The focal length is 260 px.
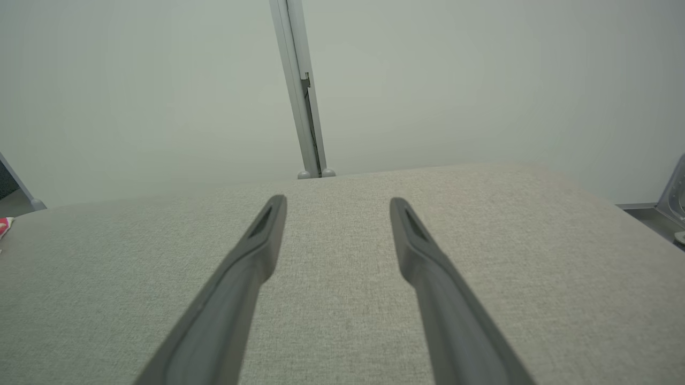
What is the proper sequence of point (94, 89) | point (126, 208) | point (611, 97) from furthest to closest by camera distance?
point (94, 89) > point (611, 97) > point (126, 208)

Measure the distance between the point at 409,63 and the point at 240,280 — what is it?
0.629 meters

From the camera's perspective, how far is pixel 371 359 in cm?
18.0

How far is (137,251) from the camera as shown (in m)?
0.310

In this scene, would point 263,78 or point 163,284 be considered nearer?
point 163,284

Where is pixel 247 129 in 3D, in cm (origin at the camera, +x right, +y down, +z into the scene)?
(-24.6, -15.9, 69.0)

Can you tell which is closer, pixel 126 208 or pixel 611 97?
pixel 126 208

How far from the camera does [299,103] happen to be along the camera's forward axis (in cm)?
65.3

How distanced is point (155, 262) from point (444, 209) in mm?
338

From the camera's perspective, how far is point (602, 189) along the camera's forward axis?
699 mm

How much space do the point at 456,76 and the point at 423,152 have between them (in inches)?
7.58

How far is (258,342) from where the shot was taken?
0.650 feet

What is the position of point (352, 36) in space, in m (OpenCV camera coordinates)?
(0.026, -0.334, 0.570)

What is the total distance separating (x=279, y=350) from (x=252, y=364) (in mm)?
21

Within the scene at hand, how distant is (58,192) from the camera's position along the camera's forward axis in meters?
0.836

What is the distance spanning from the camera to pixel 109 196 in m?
0.830

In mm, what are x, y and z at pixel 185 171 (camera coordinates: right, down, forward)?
(-456, -51, 766)

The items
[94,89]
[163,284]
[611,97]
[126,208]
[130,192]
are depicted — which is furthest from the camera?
[130,192]

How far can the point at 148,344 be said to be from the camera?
0.205 m

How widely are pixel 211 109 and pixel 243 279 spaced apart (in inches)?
27.97

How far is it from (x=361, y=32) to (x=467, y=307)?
0.622 metres

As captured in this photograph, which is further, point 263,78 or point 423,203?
point 263,78

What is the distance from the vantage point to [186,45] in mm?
597
